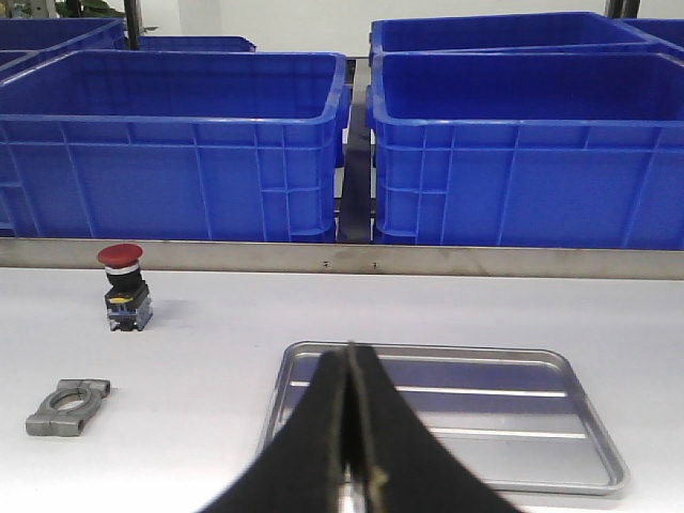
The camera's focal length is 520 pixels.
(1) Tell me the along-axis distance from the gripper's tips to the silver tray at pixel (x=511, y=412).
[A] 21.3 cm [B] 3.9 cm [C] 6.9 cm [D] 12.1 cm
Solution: A
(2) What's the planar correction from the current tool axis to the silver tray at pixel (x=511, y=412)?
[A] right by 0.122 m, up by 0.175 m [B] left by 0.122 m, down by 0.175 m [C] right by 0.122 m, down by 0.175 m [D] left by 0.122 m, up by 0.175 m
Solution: C
